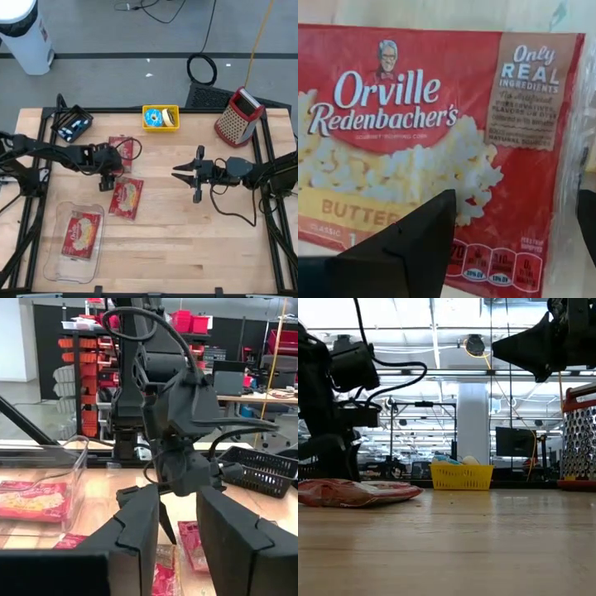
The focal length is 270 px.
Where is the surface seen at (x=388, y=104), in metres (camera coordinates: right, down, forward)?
(-0.024, -0.019, 0.121)

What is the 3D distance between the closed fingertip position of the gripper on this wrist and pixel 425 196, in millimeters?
36

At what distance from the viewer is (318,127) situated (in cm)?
12.9

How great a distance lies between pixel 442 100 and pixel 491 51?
27 millimetres

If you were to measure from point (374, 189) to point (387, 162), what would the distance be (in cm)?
1.2

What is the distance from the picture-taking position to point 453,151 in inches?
4.10

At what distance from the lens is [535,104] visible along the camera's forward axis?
96 mm

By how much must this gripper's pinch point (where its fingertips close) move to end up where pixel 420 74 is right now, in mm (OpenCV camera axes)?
(-39, -52, 10)

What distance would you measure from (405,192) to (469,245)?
3.2cm

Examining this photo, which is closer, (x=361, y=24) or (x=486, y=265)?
(x=486, y=265)

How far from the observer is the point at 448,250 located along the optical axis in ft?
0.308

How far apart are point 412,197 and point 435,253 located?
0.031m

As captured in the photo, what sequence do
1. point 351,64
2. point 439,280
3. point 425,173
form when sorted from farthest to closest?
point 351,64 > point 425,173 > point 439,280

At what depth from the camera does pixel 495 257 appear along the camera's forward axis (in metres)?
0.096

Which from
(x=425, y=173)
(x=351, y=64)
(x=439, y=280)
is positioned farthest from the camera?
(x=351, y=64)

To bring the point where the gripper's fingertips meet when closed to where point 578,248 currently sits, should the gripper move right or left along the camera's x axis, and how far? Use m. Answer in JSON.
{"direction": "right", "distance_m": 0.024}

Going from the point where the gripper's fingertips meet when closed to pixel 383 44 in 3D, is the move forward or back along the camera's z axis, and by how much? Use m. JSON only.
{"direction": "forward", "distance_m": 0.019}

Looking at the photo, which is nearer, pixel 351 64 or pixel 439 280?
pixel 439 280

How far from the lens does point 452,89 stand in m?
0.109

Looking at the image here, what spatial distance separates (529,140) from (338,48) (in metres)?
0.097

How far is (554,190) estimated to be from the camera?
0.095 metres

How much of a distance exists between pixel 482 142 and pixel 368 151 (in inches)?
1.92

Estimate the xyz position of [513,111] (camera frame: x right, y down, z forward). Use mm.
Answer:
(25, -14, 98)

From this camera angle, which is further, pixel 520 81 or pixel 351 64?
pixel 351 64

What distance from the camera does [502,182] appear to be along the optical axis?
0.098 meters

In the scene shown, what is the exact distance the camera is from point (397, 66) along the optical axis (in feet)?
0.397

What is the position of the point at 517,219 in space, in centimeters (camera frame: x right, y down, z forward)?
(2.6, 2.6, 9.5)
